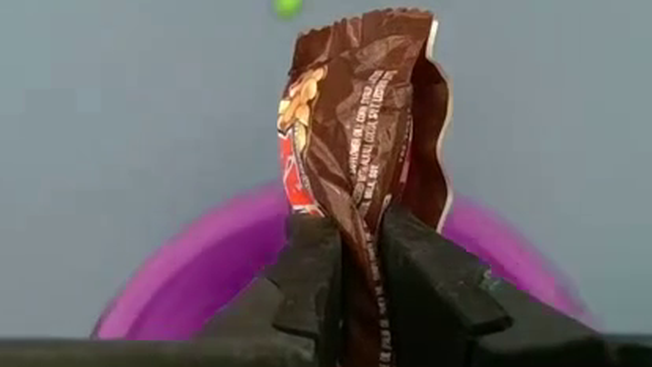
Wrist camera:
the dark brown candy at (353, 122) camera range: 3.9 inches
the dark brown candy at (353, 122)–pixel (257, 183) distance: 7.5 inches
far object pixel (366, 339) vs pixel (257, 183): pixel (257, 183)
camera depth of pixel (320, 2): 11.3 inches
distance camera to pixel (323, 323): 2.7 inches
